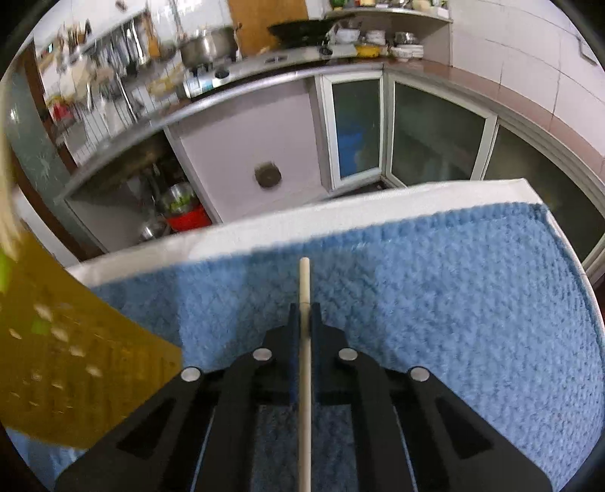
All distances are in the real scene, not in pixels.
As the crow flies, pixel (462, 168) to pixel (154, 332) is 0.96 m.
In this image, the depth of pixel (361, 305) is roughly 0.15 m.
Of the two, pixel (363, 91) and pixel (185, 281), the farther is pixel (363, 91).
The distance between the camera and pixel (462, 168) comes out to 0.68 m.
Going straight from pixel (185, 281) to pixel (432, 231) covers 0.22 m.
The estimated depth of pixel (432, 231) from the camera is 0.17 m.
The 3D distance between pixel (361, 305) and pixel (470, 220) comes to 0.14 m.
